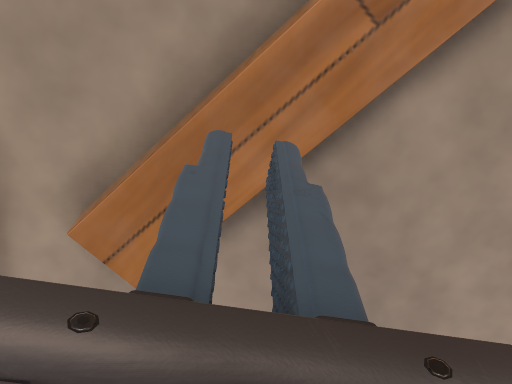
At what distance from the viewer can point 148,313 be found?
0.243 feet

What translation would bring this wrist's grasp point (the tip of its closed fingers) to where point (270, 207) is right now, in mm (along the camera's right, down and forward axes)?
(9, 21, -32)

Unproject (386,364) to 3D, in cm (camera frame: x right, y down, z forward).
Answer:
(2.1, 2.8, 7.3)

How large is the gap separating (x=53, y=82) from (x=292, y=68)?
213 millimetres

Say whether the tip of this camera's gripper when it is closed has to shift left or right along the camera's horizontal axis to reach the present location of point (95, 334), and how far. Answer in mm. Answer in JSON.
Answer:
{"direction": "left", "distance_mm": 22}

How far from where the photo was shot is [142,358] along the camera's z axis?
0.066 m

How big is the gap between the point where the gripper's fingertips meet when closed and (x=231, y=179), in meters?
0.187

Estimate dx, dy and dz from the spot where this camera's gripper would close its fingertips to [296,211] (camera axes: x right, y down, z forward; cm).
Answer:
(1.6, 2.1, -6.7)

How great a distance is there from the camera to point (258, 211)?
1.487 ft

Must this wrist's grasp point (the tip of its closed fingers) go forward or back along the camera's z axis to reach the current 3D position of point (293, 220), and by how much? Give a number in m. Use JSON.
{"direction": "back", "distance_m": 0.072}

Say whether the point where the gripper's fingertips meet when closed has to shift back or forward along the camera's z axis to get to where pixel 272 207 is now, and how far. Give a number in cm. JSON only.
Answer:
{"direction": "back", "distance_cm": 3.7}

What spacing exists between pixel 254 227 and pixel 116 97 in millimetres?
184

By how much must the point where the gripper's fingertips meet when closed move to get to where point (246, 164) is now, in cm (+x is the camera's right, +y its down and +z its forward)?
(-0.5, -0.9, 18.0)

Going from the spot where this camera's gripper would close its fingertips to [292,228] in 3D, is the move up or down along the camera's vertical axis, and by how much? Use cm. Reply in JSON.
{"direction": "down", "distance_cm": 2.6}

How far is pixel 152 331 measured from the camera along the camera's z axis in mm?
71

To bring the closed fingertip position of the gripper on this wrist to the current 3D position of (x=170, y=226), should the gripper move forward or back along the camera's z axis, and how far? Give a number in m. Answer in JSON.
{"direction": "back", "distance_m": 0.088}

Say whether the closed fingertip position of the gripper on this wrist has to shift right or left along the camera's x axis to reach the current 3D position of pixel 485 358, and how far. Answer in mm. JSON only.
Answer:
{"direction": "right", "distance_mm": 44}

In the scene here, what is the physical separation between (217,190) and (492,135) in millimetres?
366

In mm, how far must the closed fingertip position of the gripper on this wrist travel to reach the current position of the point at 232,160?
179

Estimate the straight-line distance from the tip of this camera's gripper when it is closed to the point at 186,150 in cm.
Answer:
18.4
